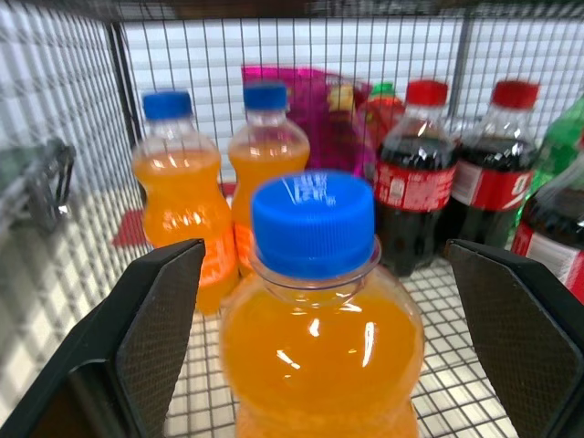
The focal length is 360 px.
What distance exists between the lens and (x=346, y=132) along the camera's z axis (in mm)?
389

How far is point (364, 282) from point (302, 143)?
0.179m

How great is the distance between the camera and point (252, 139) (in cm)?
24.6

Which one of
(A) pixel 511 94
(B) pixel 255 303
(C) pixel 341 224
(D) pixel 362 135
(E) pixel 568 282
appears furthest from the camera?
(D) pixel 362 135

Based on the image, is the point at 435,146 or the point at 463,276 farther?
the point at 435,146

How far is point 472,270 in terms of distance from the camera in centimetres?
9.0

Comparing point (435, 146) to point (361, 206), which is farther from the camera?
point (435, 146)

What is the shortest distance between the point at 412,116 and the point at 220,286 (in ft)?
0.643

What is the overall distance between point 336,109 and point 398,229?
0.524ft

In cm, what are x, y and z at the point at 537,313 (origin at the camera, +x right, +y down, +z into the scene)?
(4.5, 1.7, 6.5)

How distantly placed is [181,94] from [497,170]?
23.8 cm

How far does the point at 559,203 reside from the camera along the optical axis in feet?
0.646

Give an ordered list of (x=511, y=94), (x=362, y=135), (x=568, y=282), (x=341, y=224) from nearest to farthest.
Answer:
(x=341, y=224)
(x=568, y=282)
(x=511, y=94)
(x=362, y=135)

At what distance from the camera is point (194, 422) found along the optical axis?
210mm

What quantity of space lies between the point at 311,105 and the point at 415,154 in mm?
160

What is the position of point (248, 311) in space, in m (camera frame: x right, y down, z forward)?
(-0.012, 0.026, 0.104)

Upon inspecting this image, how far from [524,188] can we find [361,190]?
0.256m

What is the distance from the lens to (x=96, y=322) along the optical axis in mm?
61

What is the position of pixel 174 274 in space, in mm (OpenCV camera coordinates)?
(-26, 12, 80)

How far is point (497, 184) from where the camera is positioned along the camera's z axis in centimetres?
28.0

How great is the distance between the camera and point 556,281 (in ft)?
0.229

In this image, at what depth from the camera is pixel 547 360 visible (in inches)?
2.48

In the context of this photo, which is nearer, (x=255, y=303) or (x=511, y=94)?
(x=255, y=303)
